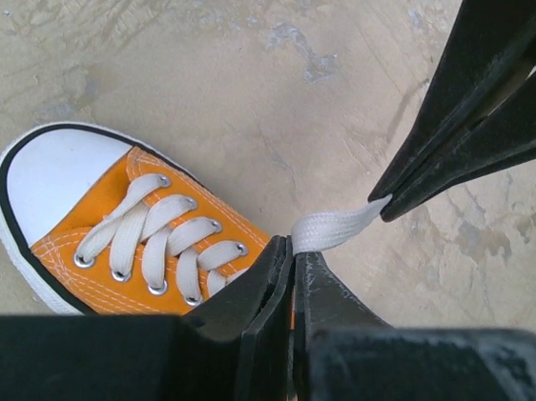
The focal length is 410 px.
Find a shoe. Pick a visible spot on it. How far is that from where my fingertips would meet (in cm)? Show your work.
Where the fingertips would meet: pixel (295, 245), depth: about 14.8 cm
Shoe: pixel (127, 243), depth: about 18.0 cm
Forward = object depth - fingertip depth = 18.0 - 14.8 = 3.2 cm
Right of the fingertips: about -7.6 cm
Down from the fingertips: about 0.5 cm
Total distance = sqrt(forward^2 + right^2 + down^2) = sqrt(3.2^2 + (-7.6)^2 + 0.5^2) = 8.3 cm
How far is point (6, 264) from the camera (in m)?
0.202
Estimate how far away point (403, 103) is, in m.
0.319
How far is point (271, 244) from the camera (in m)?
0.131
